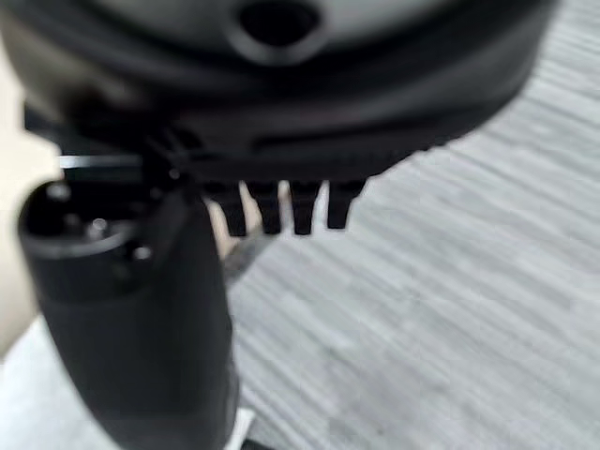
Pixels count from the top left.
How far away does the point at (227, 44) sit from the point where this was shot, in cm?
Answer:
4.2
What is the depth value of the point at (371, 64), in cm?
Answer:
4.5
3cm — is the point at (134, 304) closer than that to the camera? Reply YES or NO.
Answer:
NO.
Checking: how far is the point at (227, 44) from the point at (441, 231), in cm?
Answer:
74.1
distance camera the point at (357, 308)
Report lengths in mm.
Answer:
622
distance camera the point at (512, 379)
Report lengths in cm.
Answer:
53.5
